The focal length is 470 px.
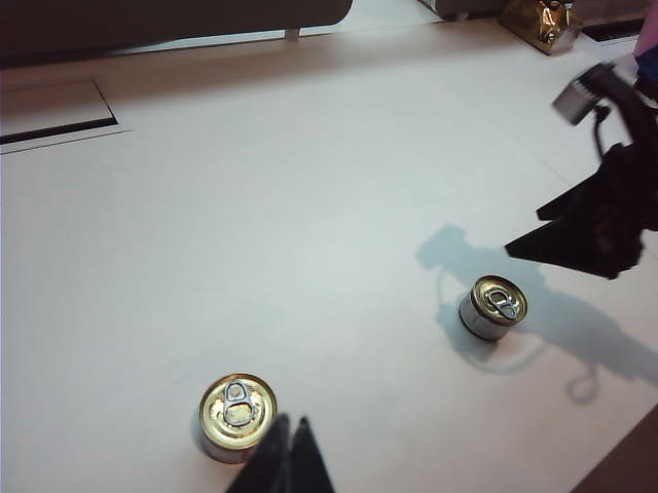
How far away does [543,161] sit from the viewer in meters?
0.695

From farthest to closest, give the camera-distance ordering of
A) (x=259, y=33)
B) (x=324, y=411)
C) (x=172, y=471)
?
1. (x=259, y=33)
2. (x=324, y=411)
3. (x=172, y=471)

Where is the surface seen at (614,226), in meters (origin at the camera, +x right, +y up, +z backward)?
(0.188, 0.015, -0.320)

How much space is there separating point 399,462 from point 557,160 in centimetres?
53.3

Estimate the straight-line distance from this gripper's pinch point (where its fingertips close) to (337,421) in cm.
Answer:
30.2

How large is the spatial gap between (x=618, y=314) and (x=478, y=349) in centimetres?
19.3

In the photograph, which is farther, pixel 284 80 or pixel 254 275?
pixel 284 80

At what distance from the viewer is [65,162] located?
0.492 metres

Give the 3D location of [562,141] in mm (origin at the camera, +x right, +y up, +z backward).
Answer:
(358, 170, -746)

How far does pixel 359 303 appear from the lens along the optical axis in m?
0.458

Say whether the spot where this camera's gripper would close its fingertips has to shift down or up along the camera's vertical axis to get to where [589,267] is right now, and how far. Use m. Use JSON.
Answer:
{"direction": "up", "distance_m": 0.024}

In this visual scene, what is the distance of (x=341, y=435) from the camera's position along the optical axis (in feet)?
1.222

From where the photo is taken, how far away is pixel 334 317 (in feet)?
1.448

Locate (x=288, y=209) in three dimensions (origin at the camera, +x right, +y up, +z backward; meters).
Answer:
(-0.055, 0.043, -0.520)

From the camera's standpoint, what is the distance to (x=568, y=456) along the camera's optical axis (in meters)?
0.403

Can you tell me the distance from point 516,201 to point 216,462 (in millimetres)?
480

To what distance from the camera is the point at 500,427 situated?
406mm

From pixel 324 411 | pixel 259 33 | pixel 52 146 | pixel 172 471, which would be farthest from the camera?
pixel 259 33

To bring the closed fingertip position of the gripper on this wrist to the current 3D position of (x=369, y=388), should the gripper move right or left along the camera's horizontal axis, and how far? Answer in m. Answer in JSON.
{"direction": "right", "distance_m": 0.037}

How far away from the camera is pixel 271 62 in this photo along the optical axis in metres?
0.709

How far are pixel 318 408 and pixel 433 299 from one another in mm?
170

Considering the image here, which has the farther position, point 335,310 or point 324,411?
point 335,310

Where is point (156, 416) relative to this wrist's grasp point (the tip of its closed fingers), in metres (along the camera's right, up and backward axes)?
(-0.127, -0.089, -0.258)

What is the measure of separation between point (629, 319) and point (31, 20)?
2.485 feet

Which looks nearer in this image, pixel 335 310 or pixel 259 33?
pixel 335 310

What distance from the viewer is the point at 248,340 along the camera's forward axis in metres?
0.407

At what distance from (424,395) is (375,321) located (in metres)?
0.080
